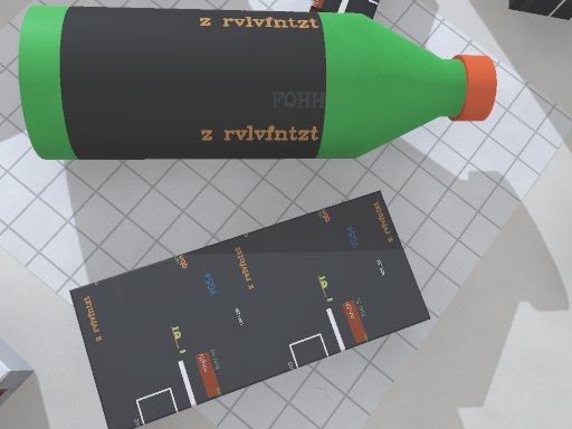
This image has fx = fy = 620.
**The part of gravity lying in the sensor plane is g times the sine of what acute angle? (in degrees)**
15

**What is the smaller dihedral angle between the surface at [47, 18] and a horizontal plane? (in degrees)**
28

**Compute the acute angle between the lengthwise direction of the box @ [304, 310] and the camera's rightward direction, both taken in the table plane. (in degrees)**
20

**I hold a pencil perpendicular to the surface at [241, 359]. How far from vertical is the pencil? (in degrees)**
0

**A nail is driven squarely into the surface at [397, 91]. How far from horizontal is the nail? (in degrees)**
53

